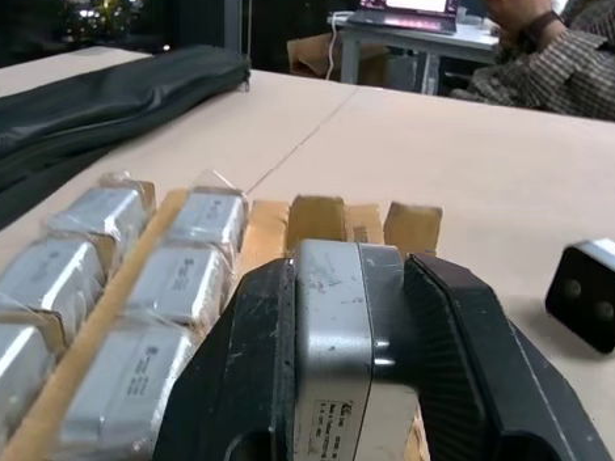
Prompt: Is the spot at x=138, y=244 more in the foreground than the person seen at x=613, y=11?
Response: Yes.

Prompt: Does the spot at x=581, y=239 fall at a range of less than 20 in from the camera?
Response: Yes.

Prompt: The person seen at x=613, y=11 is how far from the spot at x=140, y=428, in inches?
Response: Around 38 in.

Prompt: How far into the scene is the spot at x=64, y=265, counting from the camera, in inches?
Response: Its depth is about 7 in.

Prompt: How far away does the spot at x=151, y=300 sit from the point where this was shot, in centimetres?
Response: Roughly 16 cm.

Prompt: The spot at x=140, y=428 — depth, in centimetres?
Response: 12 cm from the camera.

